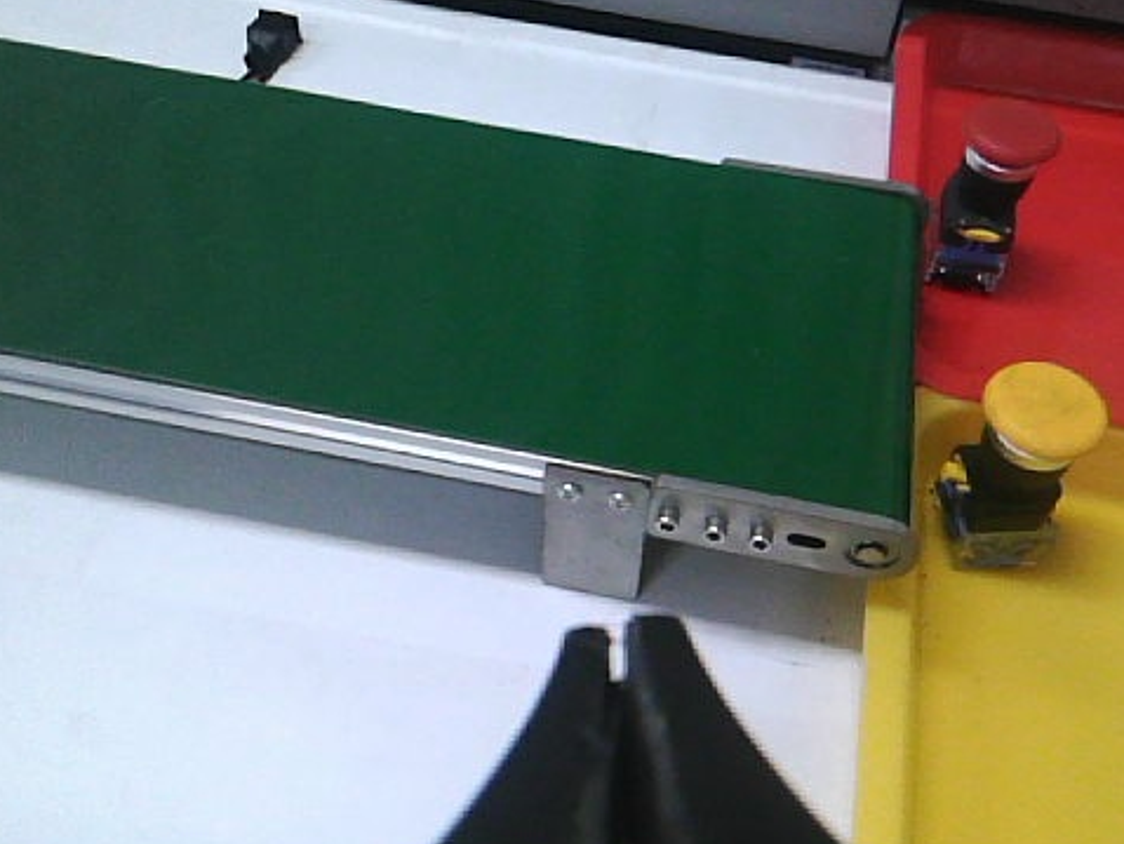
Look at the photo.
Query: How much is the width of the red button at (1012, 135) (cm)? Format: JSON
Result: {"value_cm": 3.6}
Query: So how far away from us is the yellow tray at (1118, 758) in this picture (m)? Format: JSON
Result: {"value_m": 0.369}
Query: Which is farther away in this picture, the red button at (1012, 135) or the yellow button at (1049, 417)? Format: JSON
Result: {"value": "red button"}
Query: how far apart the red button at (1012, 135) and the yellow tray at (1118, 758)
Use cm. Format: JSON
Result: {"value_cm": 22.9}
